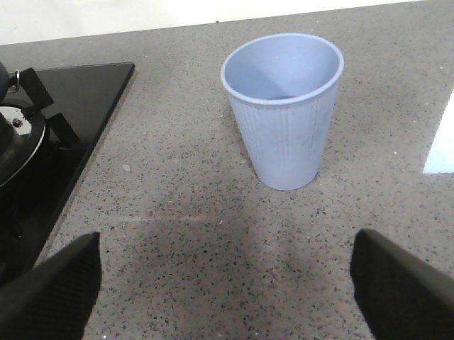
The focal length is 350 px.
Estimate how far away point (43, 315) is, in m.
0.083
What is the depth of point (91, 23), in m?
0.557
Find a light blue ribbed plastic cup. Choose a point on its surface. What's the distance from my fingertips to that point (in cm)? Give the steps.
Where the fingertips would meet: at (231, 256), depth: about 11.7 cm
Light blue ribbed plastic cup: at (279, 78), depth: about 28.0 cm
Forward = object depth - fingertip depth = 28.0 - 11.7 = 16.3 cm
Right of the fingertips: about 4.0 cm
Down from the fingertips: about -10.0 cm
Distance = sqrt(forward^2 + right^2 + down^2) = sqrt(16.3^2 + 4.0^2 + (-10.0)^2) = 19.5 cm
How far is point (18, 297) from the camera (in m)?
0.077
